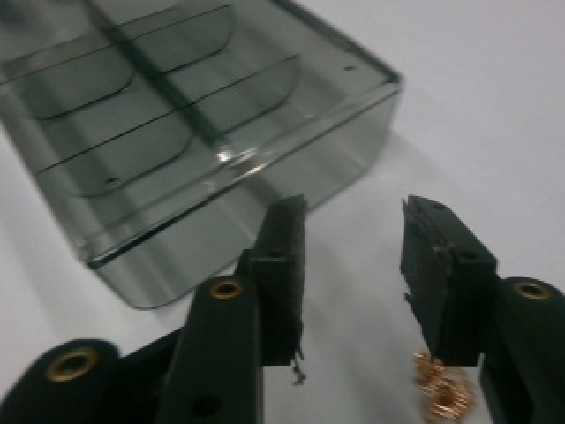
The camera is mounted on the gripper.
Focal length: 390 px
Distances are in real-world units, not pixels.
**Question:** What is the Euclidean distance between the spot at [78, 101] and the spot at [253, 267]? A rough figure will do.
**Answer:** around 17 centimeters

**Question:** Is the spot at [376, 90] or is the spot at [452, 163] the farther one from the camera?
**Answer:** the spot at [452, 163]

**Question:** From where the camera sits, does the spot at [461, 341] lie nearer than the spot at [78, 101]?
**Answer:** yes

